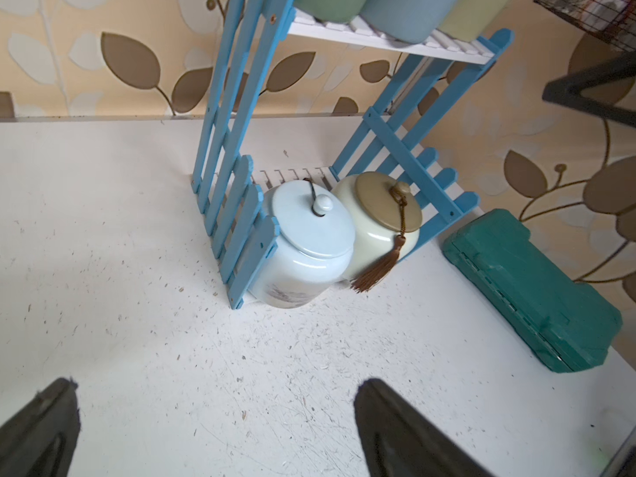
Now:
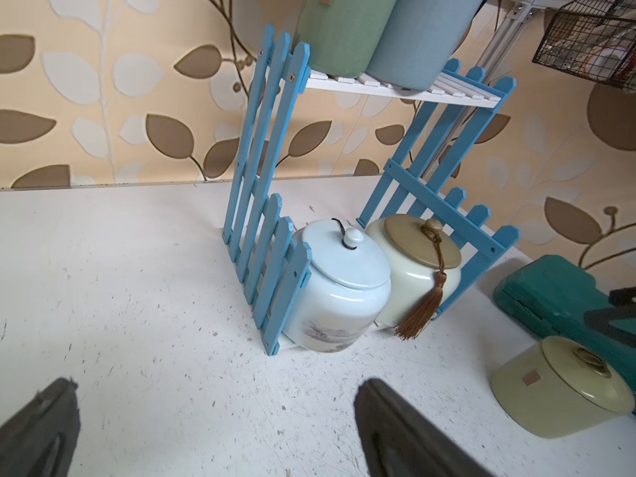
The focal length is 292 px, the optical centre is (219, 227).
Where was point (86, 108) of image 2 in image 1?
[23, 20]
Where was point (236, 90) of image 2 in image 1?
[211, 7]
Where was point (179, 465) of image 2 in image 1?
[145, 414]
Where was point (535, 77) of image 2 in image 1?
[530, 18]
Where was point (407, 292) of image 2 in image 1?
[367, 251]
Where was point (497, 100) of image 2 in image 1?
[490, 56]
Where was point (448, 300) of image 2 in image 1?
[403, 257]
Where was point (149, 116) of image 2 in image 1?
[105, 35]
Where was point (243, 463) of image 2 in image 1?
[204, 408]
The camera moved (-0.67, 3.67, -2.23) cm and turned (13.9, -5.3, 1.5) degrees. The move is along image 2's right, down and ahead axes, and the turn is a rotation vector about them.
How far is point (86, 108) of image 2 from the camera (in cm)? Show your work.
Match in image 1: (23, 20)
Lens distortion: small, but non-square pixels can throw off triangulation
Estimated depth ≈ 48.7 cm
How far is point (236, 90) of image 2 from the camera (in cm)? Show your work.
Match in image 1: (211, 7)
Lens distortion: small, but non-square pixels can throw off triangulation
Estimated depth ≈ 55.7 cm
